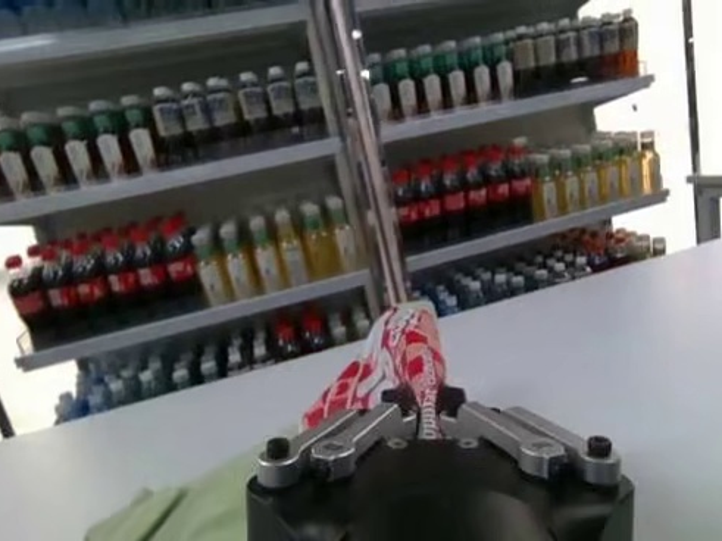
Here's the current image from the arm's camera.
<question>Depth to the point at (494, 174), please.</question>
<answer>136.3 centimetres.</answer>
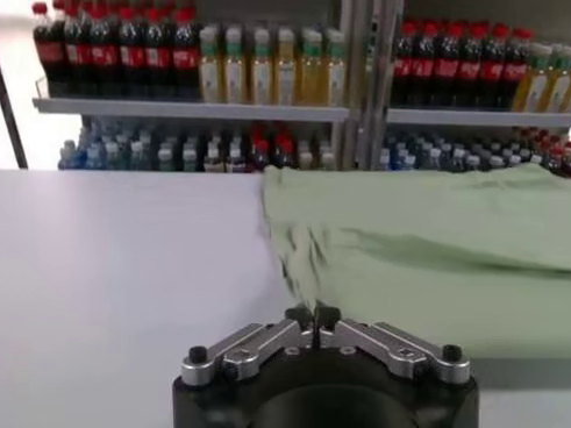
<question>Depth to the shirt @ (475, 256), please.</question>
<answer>29.9 centimetres.</answer>
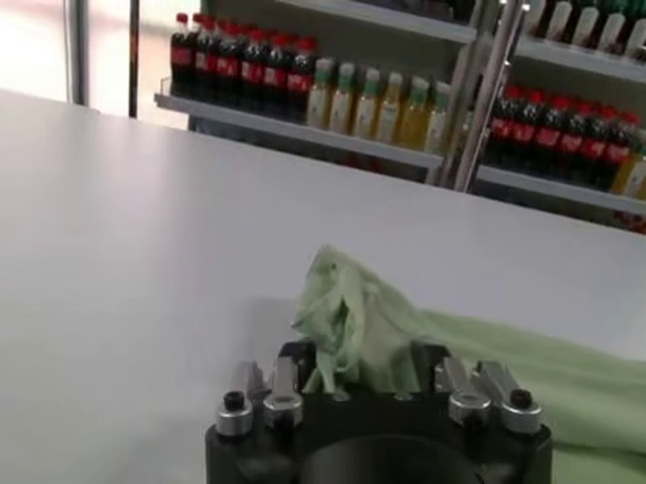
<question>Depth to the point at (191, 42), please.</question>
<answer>127.0 centimetres.</answer>
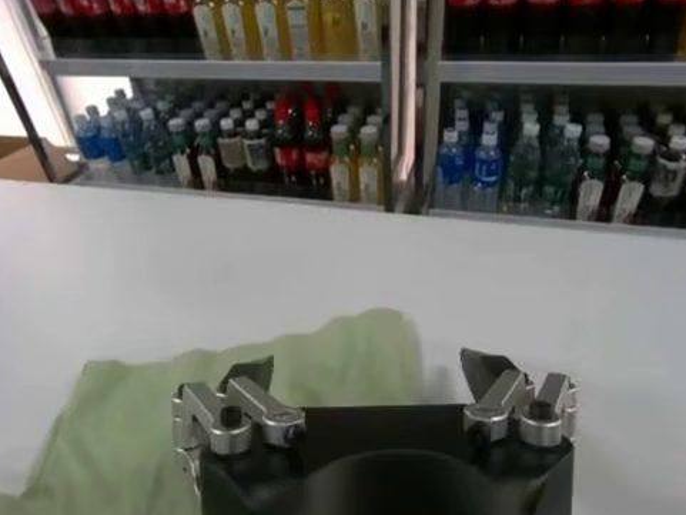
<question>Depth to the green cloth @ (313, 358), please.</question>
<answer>23.3 centimetres.</answer>
